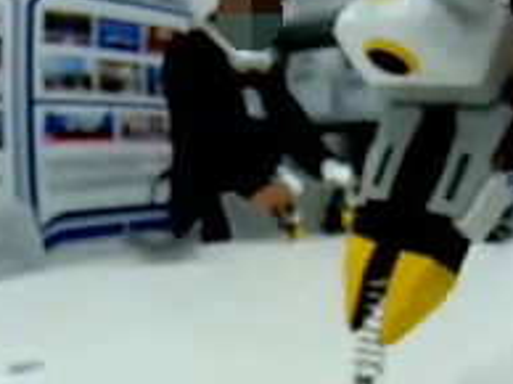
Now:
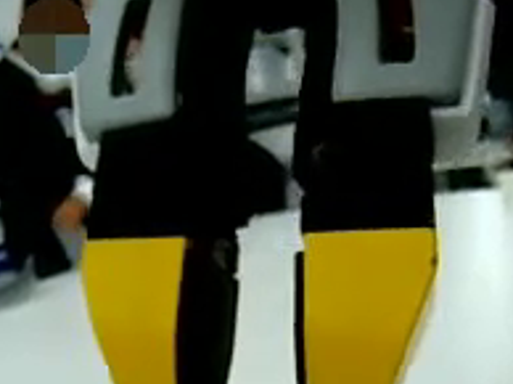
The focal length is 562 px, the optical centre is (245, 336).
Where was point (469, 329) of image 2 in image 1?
out of view
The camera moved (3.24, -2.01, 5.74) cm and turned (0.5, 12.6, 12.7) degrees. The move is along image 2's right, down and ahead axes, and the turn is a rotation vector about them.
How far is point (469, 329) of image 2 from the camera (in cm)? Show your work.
In image 1: out of view, so can't triangulate
Depth ≈ 45.3 cm
